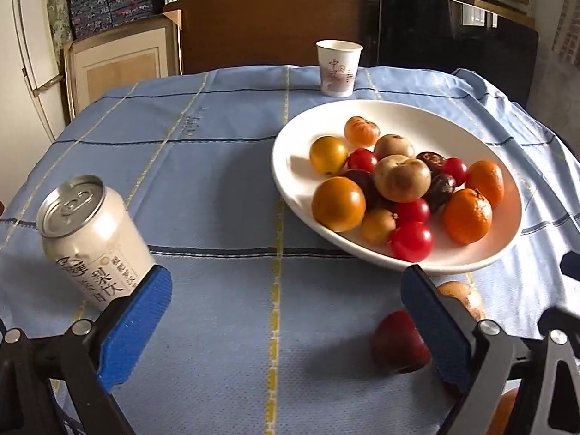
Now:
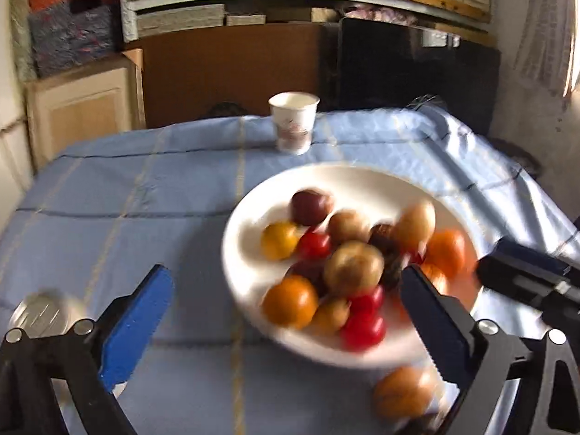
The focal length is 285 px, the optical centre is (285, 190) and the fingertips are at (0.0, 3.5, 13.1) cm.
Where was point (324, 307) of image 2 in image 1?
[371, 215]
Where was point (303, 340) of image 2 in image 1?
[350, 242]
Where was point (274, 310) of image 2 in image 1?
[325, 204]
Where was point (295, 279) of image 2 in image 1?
[345, 180]
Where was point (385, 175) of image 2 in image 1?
[429, 113]
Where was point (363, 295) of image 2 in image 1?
[413, 200]
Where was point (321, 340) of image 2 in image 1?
[368, 246]
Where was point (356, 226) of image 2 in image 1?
[404, 147]
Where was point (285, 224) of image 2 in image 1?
[334, 138]
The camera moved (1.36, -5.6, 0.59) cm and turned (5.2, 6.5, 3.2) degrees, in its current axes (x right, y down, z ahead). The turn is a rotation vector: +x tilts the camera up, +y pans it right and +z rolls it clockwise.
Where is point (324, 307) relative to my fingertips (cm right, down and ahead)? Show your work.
In image 1: (371, 215)
Lens distortion: too large to triangulate
Estimated depth: about 20.1 cm
Right of the camera: about 2.9 cm
Down from the camera: about 8.9 cm
From the fingertips = (right, down, depth) - fingertips = (2.9, 8.9, 20.1) - (0.0, 3.5, 13.1) = (2.9, 5.4, 7.0) cm
Between the fingers? no
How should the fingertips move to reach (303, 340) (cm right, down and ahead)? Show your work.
In image 1: (350, 242)
Lens distortion: too large to triangulate
Estimated depth: about 18.1 cm
Right of the camera: about 1.2 cm
Down from the camera: about 10.6 cm
From the fingertips = (right, down, depth) - fingertips = (1.2, 10.6, 18.1) - (0.0, 3.5, 13.1) = (1.2, 7.1, 5.0) cm
Between the fingers? no
